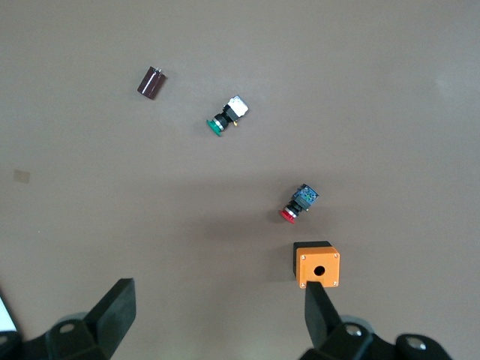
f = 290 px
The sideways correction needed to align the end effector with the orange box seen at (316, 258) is 15.7 cm right.
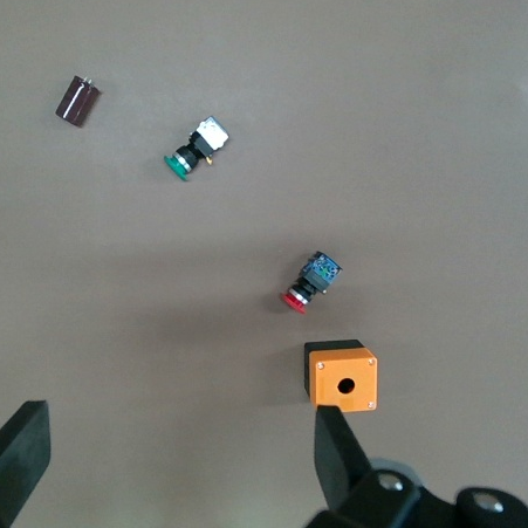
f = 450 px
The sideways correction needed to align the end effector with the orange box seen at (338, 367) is 16.6 cm right.
